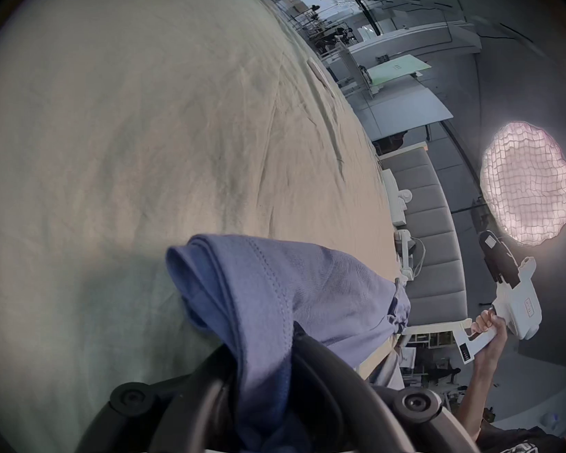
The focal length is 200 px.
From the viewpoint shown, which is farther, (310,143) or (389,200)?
(389,200)

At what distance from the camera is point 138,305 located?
0.200ft

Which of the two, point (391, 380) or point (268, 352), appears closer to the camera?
point (268, 352)

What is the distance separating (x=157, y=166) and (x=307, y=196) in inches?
5.76

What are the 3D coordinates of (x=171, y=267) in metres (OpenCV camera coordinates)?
(-0.049, 0.018, 0.076)

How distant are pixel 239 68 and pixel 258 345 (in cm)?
23.4

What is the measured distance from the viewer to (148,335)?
6.0 cm

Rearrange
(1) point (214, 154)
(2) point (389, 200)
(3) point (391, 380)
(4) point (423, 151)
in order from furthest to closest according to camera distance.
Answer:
(4) point (423, 151), (2) point (389, 200), (3) point (391, 380), (1) point (214, 154)

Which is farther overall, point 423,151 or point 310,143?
point 423,151

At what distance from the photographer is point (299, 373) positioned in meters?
0.069

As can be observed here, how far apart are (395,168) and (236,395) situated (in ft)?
4.732

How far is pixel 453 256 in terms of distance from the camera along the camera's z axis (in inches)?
29.98

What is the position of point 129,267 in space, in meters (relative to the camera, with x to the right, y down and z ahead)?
(-0.063, 0.016, 0.062)

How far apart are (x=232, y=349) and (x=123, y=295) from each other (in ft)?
0.166

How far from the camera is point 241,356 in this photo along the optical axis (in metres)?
0.066

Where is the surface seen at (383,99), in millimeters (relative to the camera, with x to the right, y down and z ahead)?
(1889, -2438, 2904)

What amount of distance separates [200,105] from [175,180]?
63 millimetres

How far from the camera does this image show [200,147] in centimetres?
10.5

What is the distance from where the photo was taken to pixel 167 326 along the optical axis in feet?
0.223

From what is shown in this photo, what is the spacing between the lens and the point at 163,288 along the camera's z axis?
7.2 cm

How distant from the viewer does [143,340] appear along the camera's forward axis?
0.057 m

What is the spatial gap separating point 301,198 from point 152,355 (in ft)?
0.556

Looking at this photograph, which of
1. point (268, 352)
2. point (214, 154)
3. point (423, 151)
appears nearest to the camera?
point (268, 352)
